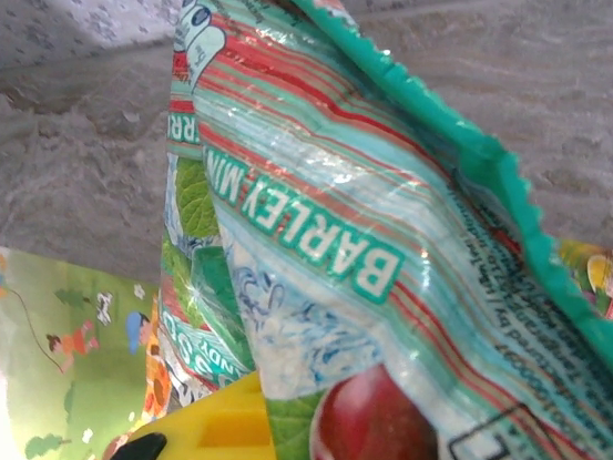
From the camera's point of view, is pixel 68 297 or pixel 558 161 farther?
pixel 558 161

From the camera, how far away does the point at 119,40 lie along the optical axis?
0.631 metres

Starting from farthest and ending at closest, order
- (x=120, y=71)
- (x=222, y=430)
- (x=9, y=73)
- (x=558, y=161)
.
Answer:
(x=9, y=73) > (x=120, y=71) > (x=558, y=161) > (x=222, y=430)

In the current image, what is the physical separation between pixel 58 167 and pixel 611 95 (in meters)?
0.653

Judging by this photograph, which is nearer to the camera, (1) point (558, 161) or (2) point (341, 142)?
(2) point (341, 142)

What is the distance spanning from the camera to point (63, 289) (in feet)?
0.999

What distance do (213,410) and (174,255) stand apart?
48 millimetres

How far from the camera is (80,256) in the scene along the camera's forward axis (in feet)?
1.712

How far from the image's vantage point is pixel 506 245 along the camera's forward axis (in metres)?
0.066

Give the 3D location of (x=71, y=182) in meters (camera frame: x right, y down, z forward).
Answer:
(-0.311, -0.063, 0.568)

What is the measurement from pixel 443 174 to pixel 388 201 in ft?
0.038

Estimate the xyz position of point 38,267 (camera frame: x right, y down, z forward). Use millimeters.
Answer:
(-181, 25, 291)

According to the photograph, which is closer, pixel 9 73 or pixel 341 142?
pixel 341 142

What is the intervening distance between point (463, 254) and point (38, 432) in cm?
29.1

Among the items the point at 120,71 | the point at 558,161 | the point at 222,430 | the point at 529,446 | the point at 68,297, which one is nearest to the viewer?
the point at 529,446

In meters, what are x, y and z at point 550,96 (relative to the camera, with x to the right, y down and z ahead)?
(0.240, -0.131, 0.420)

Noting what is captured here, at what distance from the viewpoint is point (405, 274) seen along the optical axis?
0.061 metres

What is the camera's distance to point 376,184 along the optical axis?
68mm

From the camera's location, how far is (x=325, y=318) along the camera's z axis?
0.061 metres

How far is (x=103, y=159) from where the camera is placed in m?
0.565

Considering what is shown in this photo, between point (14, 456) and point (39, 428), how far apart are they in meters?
0.017

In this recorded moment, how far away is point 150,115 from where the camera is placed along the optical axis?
567mm

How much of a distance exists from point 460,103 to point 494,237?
42.1 centimetres
